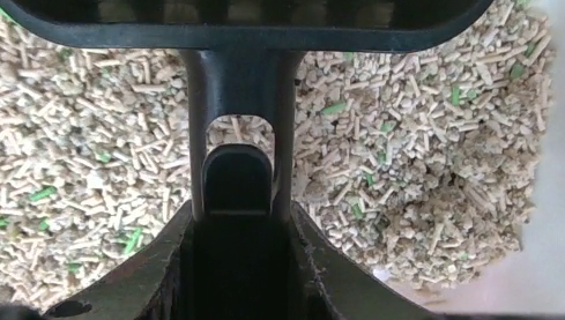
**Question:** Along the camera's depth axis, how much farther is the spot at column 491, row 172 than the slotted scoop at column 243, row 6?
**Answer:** 6 centimetres

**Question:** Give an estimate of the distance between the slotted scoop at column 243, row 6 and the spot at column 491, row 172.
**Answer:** 11 centimetres

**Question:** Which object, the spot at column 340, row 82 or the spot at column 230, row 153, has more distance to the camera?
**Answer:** The spot at column 340, row 82

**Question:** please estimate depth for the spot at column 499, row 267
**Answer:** 18 centimetres

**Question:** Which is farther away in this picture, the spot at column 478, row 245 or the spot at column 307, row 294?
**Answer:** The spot at column 478, row 245

